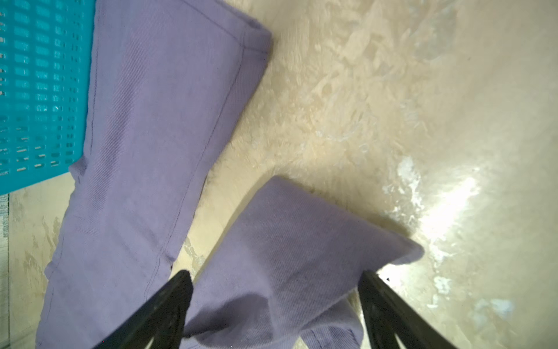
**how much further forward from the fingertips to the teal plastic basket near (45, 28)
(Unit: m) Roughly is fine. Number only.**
0.16

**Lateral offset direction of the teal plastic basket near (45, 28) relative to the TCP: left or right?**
left

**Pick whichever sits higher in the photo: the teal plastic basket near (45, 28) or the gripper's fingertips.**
the teal plastic basket near (45, 28)

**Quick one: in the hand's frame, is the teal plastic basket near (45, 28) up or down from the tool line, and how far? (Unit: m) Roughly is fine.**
up 0.12

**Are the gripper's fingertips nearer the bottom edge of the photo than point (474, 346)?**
no

